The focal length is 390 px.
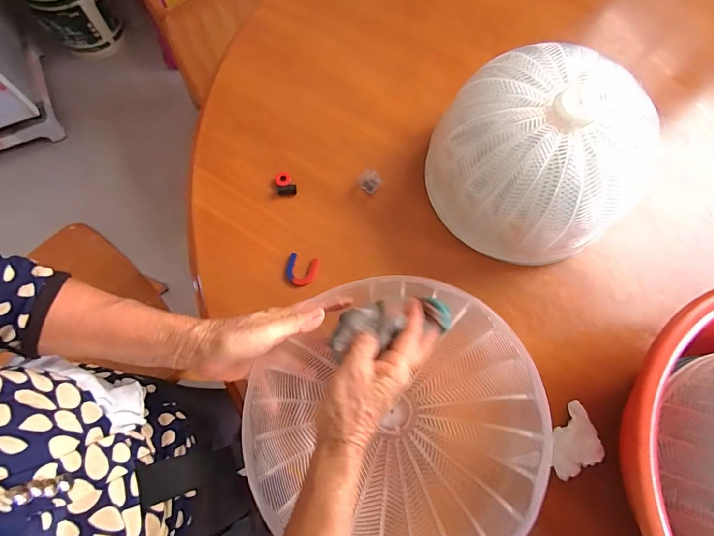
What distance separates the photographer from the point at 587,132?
0.387m

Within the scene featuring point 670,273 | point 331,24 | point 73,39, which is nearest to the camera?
point 670,273

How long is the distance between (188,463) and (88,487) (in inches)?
4.42

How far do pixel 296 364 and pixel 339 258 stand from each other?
0.488 feet

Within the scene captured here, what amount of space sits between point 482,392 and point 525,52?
371 mm

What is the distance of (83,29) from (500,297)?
171.8 centimetres

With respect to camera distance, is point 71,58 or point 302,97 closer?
point 302,97

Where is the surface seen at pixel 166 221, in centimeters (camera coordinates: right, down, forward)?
(-76.0, -18.6, 155.0)

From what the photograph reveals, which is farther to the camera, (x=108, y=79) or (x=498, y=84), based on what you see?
(x=108, y=79)

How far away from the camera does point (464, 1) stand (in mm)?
651

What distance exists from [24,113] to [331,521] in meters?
1.538

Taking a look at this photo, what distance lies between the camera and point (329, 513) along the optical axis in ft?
0.899

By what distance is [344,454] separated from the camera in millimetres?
292

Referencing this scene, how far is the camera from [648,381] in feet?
1.169

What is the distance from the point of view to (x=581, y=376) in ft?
1.486

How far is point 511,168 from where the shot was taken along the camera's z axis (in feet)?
1.311

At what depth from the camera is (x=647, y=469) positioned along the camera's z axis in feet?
1.098

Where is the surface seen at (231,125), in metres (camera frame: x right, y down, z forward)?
(-0.178, -0.201, 0.549)

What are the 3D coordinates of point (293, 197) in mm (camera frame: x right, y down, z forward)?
(-85, -95, 520)

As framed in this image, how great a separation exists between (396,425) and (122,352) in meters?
0.280

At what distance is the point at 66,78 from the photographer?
4.877ft

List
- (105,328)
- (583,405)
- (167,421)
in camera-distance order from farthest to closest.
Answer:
(583,405) > (167,421) > (105,328)
